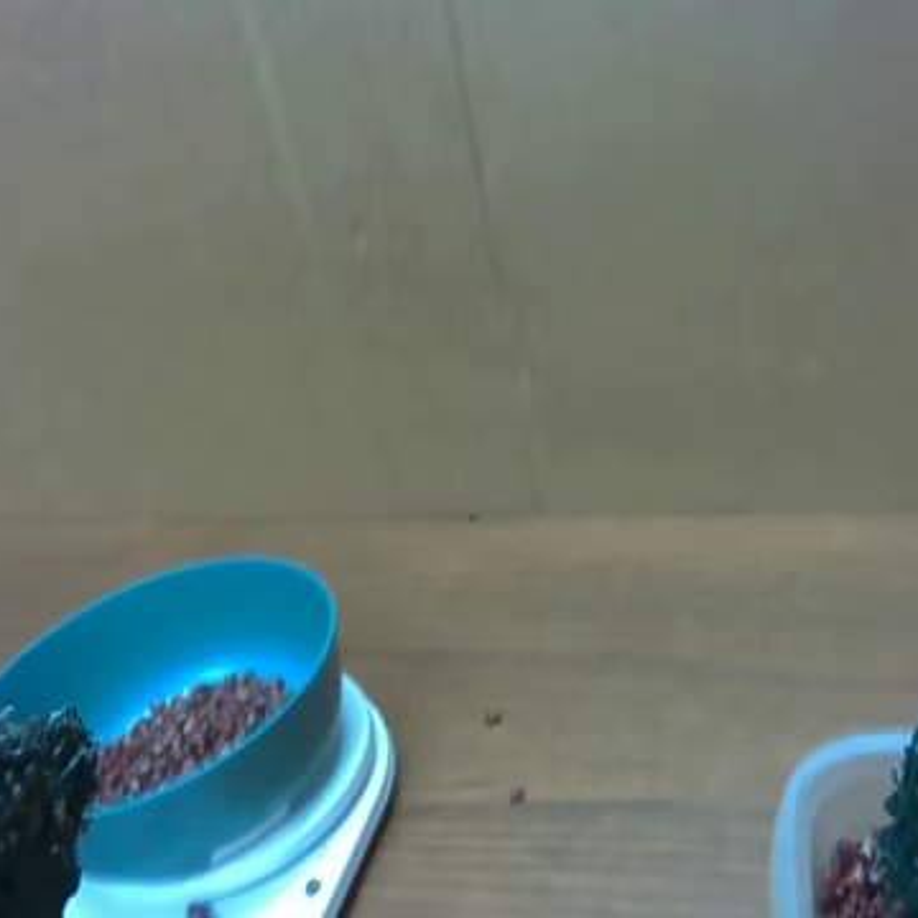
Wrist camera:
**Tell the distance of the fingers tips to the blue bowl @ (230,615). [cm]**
38.8cm.

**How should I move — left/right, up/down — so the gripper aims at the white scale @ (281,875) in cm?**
Left by 9.6cm, down by 23.9cm.

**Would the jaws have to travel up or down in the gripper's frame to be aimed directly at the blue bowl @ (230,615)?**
Down.

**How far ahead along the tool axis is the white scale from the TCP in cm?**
17.3cm.

